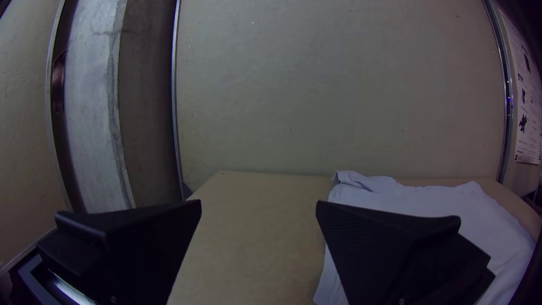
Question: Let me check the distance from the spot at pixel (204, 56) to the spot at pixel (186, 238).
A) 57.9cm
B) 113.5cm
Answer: A

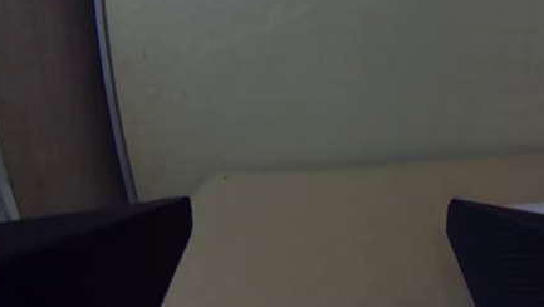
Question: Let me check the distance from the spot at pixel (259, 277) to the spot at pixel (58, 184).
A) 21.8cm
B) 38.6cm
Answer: B

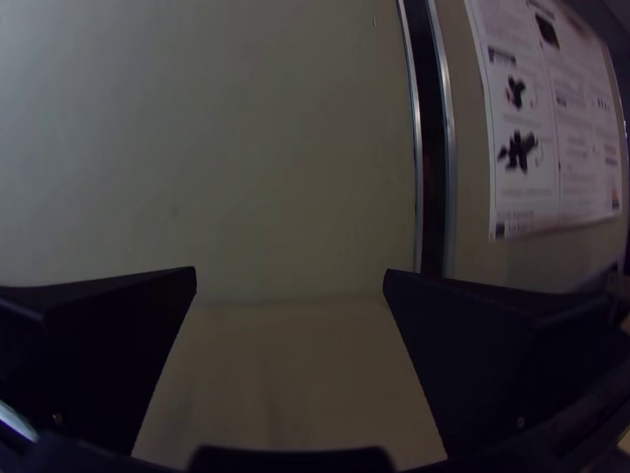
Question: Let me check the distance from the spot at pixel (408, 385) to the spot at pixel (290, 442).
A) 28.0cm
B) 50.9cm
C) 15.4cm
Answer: C

